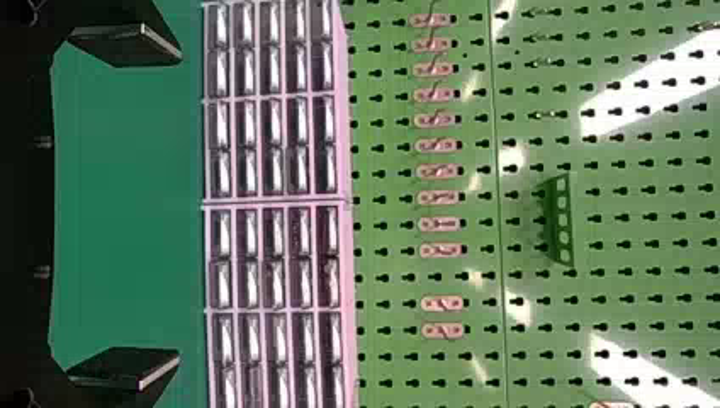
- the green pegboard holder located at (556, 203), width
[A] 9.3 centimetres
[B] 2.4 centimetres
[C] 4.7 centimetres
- C
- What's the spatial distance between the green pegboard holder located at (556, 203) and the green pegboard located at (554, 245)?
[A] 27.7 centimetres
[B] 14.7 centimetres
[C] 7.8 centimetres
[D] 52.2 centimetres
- C
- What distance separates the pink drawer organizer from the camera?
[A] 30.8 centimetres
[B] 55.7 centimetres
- B
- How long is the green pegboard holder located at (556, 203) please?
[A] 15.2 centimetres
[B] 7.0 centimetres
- A
